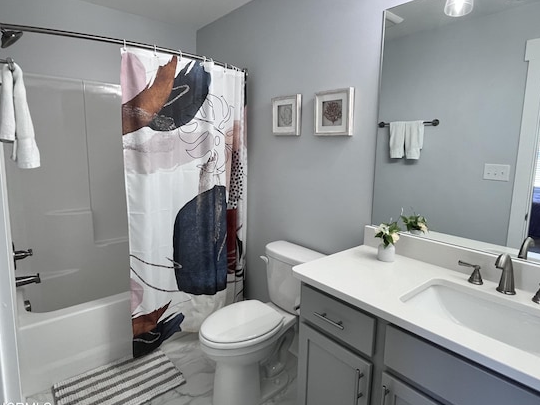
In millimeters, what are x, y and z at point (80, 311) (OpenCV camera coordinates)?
(-1089, 623, 1851)

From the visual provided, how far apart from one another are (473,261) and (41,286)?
108 inches

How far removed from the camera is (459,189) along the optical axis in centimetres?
138

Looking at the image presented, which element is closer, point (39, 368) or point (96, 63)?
point (39, 368)

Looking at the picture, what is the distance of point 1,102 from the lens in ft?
4.05

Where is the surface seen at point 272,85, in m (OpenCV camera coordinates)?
(0.02, -0.79, 2.09)

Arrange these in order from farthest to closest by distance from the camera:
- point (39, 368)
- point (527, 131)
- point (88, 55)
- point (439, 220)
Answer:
point (88, 55), point (39, 368), point (439, 220), point (527, 131)

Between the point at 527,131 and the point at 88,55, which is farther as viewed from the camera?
the point at 88,55

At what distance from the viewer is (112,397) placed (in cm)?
175

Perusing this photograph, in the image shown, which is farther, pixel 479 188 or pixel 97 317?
pixel 97 317

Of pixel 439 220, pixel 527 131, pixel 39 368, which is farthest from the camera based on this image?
pixel 39 368

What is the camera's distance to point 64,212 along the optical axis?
2.44 meters

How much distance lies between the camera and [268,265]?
199 centimetres

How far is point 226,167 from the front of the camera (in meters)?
2.16

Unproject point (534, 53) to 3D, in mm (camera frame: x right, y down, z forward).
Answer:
(968, -546, 1134)

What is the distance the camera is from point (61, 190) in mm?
2417

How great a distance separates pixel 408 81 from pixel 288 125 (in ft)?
2.48

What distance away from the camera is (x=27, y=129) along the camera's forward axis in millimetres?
1308

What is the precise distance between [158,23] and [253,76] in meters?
1.04

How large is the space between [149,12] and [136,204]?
1.59 m

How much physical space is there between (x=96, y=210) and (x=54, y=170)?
1.39 feet

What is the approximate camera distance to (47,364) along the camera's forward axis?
179 centimetres

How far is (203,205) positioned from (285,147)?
0.66 m
